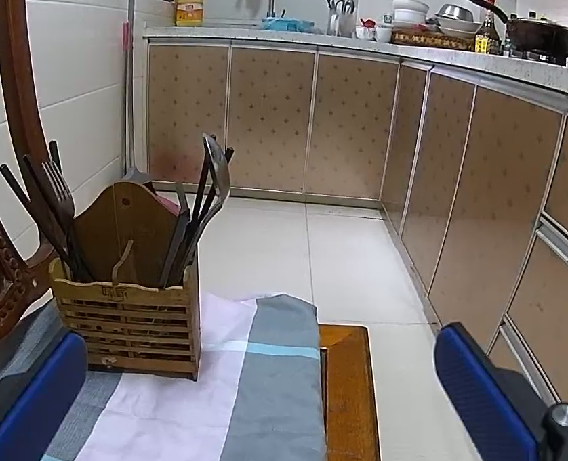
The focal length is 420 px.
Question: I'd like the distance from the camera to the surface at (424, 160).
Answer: 140.0 centimeters.

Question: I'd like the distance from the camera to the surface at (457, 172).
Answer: 111.8 centimeters.

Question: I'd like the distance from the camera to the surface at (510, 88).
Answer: 80.8 centimeters.

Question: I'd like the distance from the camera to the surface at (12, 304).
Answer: 38.3 centimeters.

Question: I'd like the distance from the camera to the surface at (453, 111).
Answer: 114.6 centimeters.

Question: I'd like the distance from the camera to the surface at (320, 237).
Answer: 173.5 centimeters.

